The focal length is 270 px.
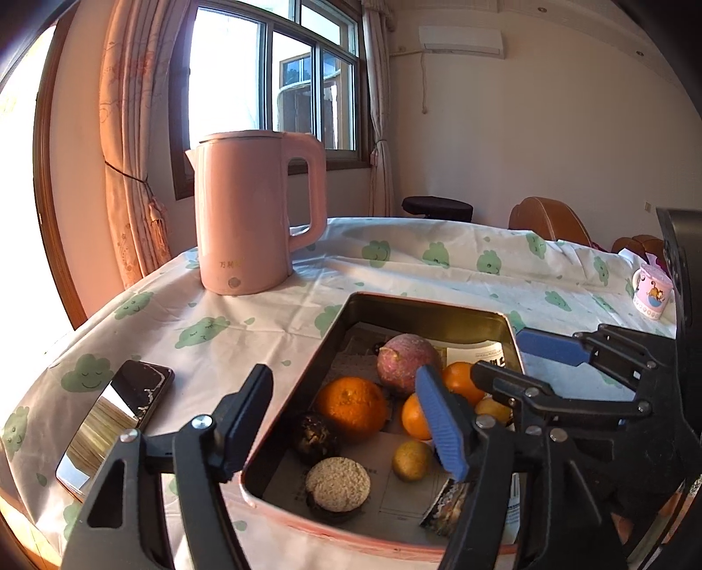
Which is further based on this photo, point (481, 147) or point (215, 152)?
point (481, 147)

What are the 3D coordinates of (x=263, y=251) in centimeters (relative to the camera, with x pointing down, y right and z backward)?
(-6.4, -10.5, -33.6)

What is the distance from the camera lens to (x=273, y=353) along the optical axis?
9.49 inches

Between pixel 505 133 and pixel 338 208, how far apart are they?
1698mm

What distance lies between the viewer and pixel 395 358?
0.574ft

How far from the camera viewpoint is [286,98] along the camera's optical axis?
1288mm

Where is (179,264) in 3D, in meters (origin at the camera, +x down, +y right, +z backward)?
(-0.060, -0.272, -0.383)

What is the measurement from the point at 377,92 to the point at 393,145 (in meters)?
0.573

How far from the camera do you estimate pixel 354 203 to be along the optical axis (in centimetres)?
209.9

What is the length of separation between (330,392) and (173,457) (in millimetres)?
109

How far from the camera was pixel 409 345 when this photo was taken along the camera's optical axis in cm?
18.0

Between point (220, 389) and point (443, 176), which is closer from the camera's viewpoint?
point (220, 389)

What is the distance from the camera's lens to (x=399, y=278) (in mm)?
360

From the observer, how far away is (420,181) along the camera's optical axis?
2.335 m

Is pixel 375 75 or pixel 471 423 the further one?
pixel 375 75

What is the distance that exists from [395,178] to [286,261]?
2417 millimetres

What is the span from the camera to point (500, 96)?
156.0 cm

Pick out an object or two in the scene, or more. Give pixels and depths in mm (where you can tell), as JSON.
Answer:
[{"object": "dark wrinkled fruit", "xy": [315, 432], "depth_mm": 133}, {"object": "purple round fruit", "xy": [408, 364], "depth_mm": 172}, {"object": "round biscuit", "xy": [338, 485], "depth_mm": 111}, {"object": "metal tray", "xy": [421, 309], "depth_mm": 240}, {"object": "small mug", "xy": [652, 298]}, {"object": "pink kettle", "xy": [259, 219], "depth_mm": 317}]
